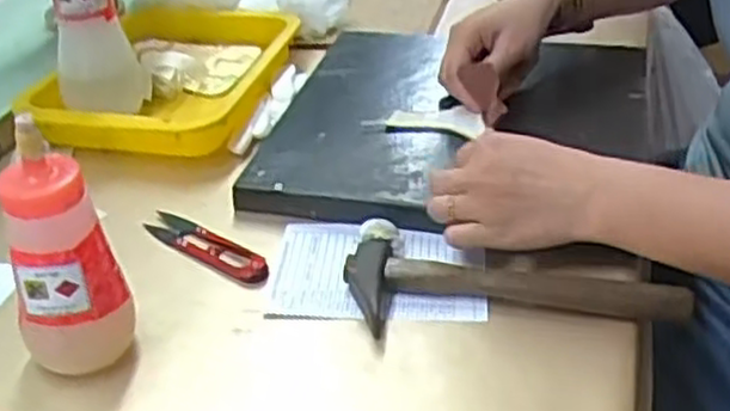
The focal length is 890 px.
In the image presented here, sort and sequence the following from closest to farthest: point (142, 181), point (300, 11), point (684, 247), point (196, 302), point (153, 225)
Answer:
1. point (684, 247)
2. point (196, 302)
3. point (153, 225)
4. point (142, 181)
5. point (300, 11)

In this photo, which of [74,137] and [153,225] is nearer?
[153,225]

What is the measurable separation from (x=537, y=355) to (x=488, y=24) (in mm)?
296

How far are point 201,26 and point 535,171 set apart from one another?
1.566 feet

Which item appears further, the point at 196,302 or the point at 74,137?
the point at 74,137

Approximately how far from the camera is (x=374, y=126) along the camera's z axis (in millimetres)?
721

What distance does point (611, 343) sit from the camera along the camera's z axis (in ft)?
1.791

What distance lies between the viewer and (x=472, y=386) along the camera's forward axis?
518mm

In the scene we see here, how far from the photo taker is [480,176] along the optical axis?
22.42 inches

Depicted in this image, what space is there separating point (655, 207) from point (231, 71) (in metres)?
0.468

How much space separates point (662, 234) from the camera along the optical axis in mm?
512

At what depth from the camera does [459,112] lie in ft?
2.387

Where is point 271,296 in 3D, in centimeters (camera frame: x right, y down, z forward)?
(-6.1, 6.0, 58.1)

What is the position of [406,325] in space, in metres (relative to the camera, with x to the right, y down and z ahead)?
(0.026, 0.075, 0.558)

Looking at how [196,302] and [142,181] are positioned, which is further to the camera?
[142,181]

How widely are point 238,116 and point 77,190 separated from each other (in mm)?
289

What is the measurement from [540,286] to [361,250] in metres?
0.119

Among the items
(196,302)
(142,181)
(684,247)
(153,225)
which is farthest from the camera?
(142,181)

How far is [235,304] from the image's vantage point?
0.582m

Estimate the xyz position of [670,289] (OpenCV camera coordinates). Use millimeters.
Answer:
(187, 52, 548)

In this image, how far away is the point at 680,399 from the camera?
62.5 cm

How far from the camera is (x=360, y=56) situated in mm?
841

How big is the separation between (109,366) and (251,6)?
0.472m
